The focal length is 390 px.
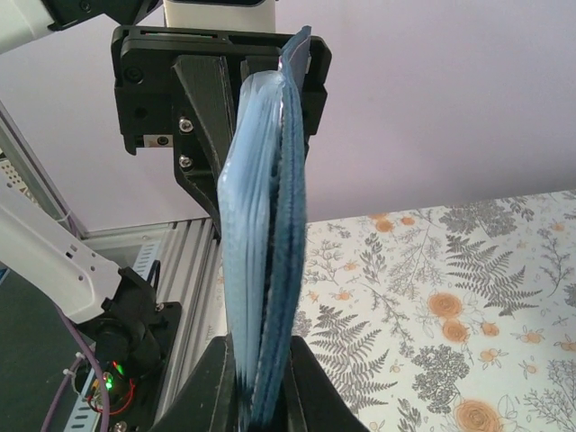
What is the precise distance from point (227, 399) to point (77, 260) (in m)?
0.390

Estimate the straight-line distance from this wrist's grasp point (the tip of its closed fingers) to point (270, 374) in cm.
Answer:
2.7

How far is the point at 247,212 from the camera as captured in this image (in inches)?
2.62

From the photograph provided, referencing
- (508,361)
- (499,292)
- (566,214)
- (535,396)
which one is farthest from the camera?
(566,214)

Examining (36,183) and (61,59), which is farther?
(36,183)

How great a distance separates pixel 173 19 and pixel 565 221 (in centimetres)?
63.8

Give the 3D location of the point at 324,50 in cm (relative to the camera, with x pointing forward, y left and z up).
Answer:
(18.4, -1.7, 7.8)

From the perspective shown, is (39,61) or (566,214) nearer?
(39,61)

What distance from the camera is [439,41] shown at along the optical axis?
0.550 meters

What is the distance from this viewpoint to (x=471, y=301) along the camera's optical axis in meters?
0.522

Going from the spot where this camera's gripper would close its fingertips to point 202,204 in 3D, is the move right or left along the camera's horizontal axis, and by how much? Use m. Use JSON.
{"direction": "left", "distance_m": 0.033}

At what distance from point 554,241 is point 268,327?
2.084ft

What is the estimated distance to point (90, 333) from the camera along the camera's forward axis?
0.420m

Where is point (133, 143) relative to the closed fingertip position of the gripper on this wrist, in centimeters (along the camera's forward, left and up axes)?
(9.7, 7.3, 7.2)

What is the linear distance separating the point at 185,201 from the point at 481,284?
20.07 inches

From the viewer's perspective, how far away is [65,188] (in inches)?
27.98

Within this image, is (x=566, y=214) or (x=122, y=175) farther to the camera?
(x=122, y=175)

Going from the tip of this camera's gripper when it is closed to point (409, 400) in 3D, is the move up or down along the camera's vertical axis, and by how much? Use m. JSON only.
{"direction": "down", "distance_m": 0.169}

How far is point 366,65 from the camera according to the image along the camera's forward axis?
56.8 centimetres

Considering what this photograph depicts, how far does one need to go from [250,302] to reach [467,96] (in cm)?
62.6

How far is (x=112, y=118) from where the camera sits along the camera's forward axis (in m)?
0.621

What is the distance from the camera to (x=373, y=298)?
548 millimetres

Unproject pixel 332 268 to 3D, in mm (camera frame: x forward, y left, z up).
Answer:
(604, -67, -81)

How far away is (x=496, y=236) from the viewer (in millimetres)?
602

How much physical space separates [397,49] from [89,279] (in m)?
0.499

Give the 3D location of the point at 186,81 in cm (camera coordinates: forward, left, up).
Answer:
(14.8, 4.0, 5.2)

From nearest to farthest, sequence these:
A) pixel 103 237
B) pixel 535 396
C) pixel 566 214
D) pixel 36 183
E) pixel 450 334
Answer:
1. pixel 535 396
2. pixel 450 334
3. pixel 566 214
4. pixel 36 183
5. pixel 103 237
